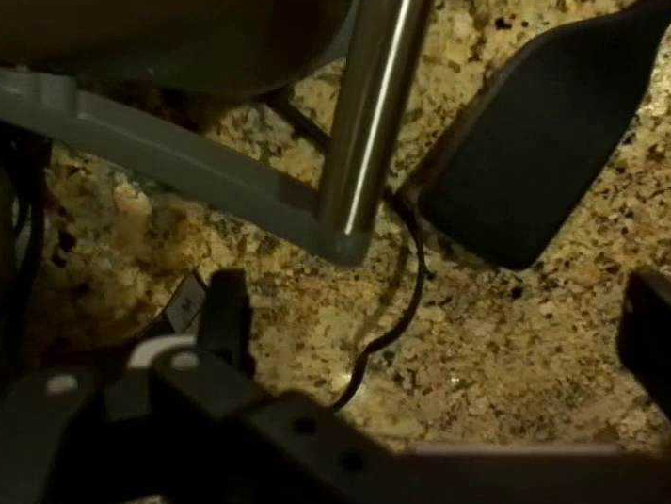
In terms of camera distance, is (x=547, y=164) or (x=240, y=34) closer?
(x=240, y=34)

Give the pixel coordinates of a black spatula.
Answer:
(547, 134)

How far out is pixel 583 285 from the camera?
1.605 ft

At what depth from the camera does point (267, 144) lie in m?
0.421

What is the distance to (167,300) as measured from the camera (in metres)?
0.476

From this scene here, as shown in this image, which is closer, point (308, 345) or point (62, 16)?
point (62, 16)

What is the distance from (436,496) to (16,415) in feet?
0.203

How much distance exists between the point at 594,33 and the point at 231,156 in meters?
0.246

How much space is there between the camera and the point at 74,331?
485mm

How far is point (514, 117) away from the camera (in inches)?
16.01

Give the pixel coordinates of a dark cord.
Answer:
(423,271)

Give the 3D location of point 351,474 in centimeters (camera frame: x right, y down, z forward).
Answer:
(0.2, 2.7, 8.3)

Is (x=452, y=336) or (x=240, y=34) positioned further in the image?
(x=452, y=336)

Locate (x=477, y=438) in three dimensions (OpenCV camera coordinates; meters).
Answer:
(0.114, 0.151, 0.566)

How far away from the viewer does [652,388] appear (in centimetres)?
15.1

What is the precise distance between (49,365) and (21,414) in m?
0.436

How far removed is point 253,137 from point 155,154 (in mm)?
173

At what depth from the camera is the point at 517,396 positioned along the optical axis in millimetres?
543

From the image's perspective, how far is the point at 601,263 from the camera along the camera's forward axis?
48.0 cm

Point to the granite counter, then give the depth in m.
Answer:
(529, 369), 0.529 m
